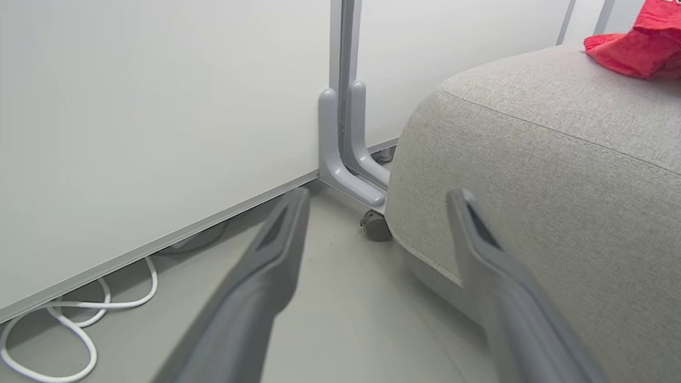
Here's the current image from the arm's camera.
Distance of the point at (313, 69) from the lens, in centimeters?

Measured from the camera, the point at (313, 69) is 62.5 centimeters away.

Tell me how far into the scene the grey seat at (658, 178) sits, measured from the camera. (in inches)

The grey seat at (658, 178) has a depth from the camera of 10.4 inches.

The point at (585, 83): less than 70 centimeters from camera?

Yes

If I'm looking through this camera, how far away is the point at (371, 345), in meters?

Seen from the camera, the point at (371, 345) lies at a depth of 0.519 meters.

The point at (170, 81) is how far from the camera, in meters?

Looking through the camera, the point at (170, 81) is about 0.482 meters away.

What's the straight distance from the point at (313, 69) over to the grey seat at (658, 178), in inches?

Between the point at (313, 69) and the grey seat at (658, 178), the distance is 20.2 inches.

